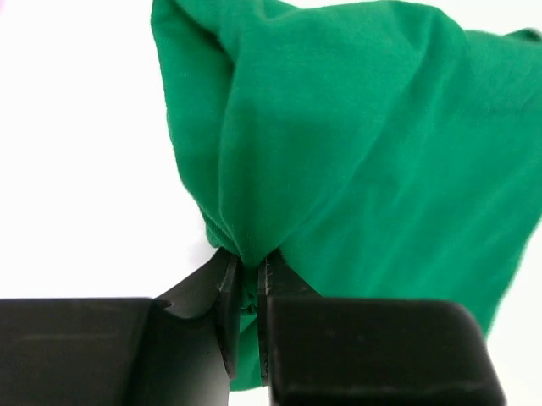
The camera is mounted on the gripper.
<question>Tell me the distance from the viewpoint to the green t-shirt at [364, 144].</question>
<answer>14.8 cm</answer>
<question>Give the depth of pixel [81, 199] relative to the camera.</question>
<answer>21.9 cm</answer>
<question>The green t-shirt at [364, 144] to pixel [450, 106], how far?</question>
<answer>5.3 cm</answer>
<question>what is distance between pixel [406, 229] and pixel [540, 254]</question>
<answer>12.7 cm</answer>
